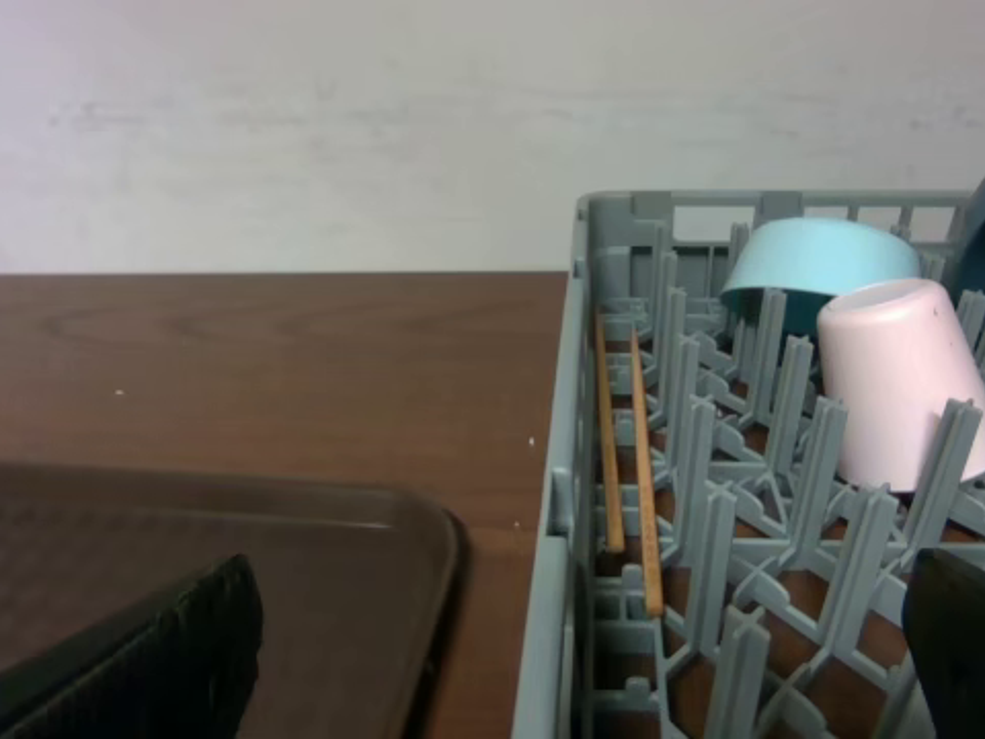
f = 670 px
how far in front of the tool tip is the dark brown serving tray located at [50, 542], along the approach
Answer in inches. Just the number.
7.6

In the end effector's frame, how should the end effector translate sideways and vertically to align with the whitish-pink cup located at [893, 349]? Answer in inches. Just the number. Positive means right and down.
5.6, 1.7

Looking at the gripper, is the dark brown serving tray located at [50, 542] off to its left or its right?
left

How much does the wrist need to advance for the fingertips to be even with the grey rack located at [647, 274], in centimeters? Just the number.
42.9

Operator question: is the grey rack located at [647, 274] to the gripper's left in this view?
no

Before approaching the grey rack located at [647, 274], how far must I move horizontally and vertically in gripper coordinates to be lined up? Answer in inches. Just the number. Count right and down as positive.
2.3, 3.1

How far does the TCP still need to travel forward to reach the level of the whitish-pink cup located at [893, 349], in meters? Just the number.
0.199

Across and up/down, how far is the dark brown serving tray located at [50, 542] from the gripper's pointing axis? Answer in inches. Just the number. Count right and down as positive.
-10.3, 5.8

